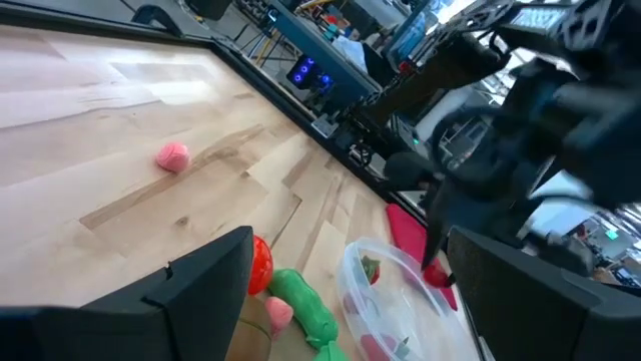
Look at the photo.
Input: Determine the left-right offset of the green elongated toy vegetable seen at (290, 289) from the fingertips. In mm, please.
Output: 43 mm to the left
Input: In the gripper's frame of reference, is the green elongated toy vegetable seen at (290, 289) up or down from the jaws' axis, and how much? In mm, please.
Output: 154 mm down
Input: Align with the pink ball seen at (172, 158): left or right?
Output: left
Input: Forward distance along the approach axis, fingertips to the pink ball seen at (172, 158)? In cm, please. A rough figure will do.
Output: ~25 cm
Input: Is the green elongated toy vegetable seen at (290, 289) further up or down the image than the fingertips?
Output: down
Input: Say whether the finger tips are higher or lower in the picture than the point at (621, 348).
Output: higher
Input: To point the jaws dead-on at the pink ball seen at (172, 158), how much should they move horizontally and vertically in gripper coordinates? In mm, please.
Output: 180 mm to the left, then 42 mm down
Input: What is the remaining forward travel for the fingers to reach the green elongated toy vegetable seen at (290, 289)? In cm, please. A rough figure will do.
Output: ~17 cm
